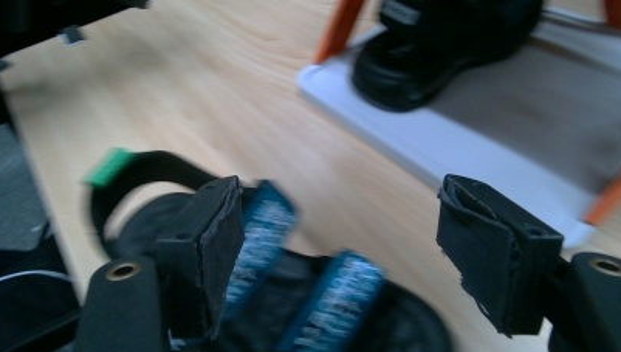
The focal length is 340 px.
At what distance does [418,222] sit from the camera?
214mm

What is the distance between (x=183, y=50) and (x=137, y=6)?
8.8 cm

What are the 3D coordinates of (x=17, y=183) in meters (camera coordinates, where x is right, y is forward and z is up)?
(-1.079, 1.237, -0.028)

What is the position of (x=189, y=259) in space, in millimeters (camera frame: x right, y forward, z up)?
(-23, 64, -16)

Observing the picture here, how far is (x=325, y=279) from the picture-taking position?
0.136 meters

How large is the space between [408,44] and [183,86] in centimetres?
21.3

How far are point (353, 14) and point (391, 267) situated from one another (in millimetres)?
226

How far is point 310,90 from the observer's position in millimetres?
290

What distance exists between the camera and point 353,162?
25.0 cm

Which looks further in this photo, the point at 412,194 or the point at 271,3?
the point at 271,3

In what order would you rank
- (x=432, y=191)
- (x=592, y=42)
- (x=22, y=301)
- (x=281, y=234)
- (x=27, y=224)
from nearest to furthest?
(x=281, y=234), (x=432, y=191), (x=22, y=301), (x=592, y=42), (x=27, y=224)

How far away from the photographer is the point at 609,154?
0.721 feet

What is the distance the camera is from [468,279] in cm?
8.0

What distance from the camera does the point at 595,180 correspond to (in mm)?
207

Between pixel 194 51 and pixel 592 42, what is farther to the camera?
pixel 194 51

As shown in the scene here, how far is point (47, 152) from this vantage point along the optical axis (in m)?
0.288

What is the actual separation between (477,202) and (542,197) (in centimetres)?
16.2

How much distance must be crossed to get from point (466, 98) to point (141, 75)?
1.033 feet

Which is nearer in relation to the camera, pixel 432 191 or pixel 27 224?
pixel 432 191

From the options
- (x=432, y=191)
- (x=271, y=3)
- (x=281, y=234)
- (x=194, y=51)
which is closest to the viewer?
(x=281, y=234)

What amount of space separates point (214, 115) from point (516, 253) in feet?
0.894

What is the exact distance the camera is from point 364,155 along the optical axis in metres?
0.252

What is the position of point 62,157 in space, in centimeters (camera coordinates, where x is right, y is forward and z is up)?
(-20.9, 28.2, 1.6)
